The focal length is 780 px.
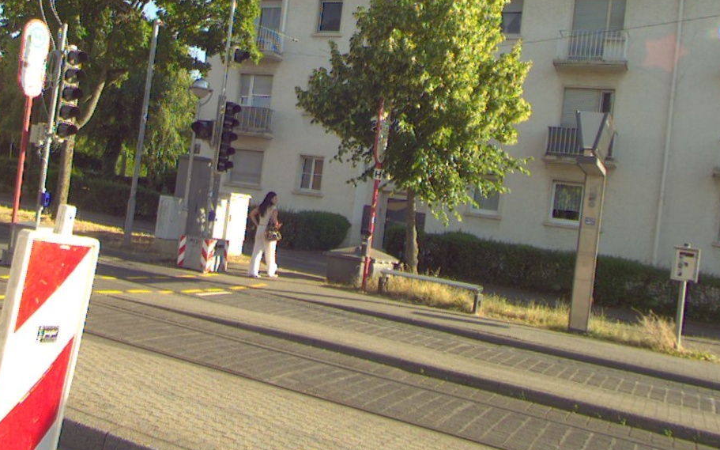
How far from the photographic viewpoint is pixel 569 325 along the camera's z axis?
14402 millimetres

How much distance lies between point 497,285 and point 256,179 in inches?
443

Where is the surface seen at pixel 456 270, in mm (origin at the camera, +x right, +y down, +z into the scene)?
(2669, 1226, 23226)

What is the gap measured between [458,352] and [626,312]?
38.6 feet

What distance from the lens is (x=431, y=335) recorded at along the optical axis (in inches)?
469

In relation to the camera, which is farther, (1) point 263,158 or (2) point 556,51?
(1) point 263,158

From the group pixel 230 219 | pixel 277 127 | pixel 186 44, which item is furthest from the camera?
pixel 277 127

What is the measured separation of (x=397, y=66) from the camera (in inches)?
571

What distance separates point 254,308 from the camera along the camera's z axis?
1156 centimetres

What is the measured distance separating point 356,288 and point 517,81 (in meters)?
4.99

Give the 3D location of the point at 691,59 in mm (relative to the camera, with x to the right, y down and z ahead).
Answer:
(9710, -4793, 24886)

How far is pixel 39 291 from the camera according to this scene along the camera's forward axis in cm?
952

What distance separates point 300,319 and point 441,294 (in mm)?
4519

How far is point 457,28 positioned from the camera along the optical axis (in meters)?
13.9

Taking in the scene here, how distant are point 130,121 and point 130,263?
80.6ft

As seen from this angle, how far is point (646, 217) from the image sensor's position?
82.6 ft

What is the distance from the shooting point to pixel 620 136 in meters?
25.5

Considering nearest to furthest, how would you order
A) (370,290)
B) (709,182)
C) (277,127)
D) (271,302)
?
(271,302), (370,290), (709,182), (277,127)

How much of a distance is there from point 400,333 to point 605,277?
36.5 ft

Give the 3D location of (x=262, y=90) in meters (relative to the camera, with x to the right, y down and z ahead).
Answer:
(-3.83, -5.05, 30.15)

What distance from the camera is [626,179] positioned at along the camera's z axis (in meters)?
25.4

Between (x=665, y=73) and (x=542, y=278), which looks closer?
(x=542, y=278)
